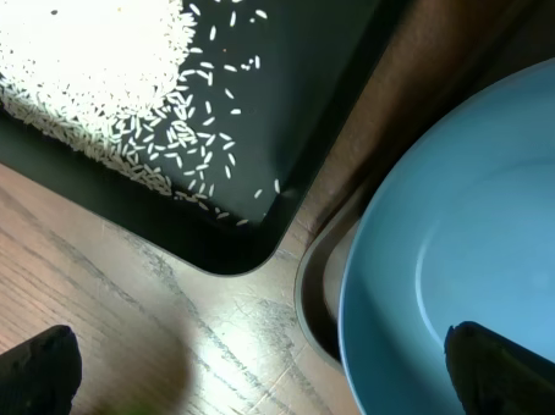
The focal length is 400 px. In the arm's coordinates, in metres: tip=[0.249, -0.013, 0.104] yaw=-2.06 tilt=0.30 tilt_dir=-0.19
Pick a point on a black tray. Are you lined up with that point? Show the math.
Black tray: pixel (320, 39)
Spot straight below the gripper: (274, 252)
Gap right in the picture ≈ 0.019 m
Gap up in the picture ≈ 0.094 m
Picture right, in the arm's axes = (cos(yaw), sin(yaw)) = (cos(-2.06), sin(-2.06)) = (-0.470, -0.883)
Picture up, in the arm's axes = (-sin(yaw), cos(yaw)) = (0.883, -0.470)
Move = gap right × picture right + gap up × picture up = 0.019 × (-0.470, -0.883) + 0.094 × (0.883, -0.470) = (0.074, -0.061) m
Target = tip + move = (0.249, -0.013) + (0.074, -0.061) = (0.323, -0.074) m
Distance to move = √(0.074² + (-0.061)²) = 0.096 m
Lined up (within 0.02 m)? 0.096 ≥ 0.02, so no
